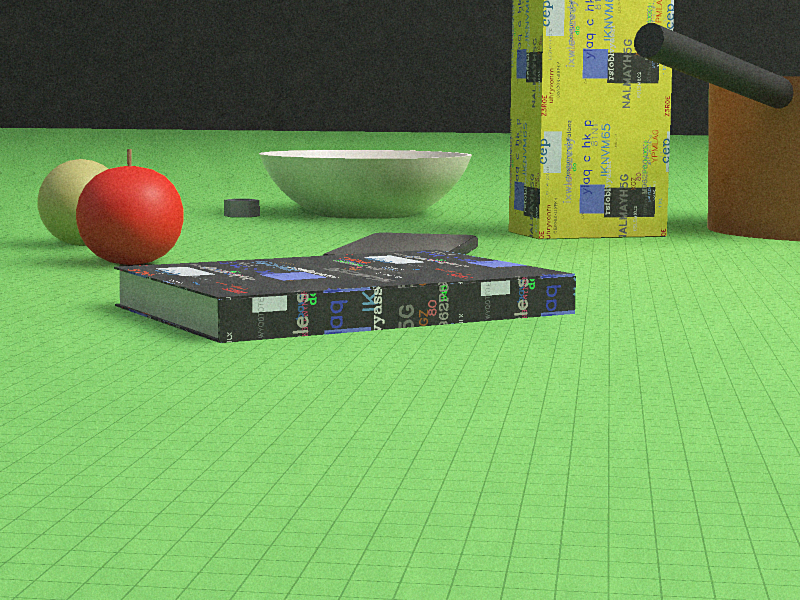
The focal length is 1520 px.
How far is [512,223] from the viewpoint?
44.06 inches

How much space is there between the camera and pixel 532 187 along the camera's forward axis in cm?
108.0

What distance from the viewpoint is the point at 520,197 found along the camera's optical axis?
3.616 feet

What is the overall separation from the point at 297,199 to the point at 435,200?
113mm

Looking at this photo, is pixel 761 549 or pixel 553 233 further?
pixel 553 233

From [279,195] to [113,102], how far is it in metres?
2.636

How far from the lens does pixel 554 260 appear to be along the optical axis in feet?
3.083

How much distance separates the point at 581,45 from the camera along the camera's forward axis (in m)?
1.062

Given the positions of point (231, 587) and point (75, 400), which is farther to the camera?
point (75, 400)

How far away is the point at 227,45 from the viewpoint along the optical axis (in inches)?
156.28

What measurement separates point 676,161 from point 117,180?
1582 millimetres

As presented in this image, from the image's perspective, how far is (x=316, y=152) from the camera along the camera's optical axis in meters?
1.342

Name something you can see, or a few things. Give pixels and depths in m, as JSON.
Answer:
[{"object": "nut", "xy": [241, 208], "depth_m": 1.239}, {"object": "bowl", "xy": [365, 180], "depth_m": 1.194}]

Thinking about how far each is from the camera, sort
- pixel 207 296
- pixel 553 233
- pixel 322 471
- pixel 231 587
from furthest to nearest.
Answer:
pixel 553 233 → pixel 207 296 → pixel 322 471 → pixel 231 587

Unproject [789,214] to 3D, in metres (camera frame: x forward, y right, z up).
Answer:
(1.075, 0.275, 0.060)

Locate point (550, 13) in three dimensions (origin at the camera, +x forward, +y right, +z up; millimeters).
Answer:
(1052, 104, 198)

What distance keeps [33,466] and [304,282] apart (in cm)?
26.6

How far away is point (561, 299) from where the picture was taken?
0.707m
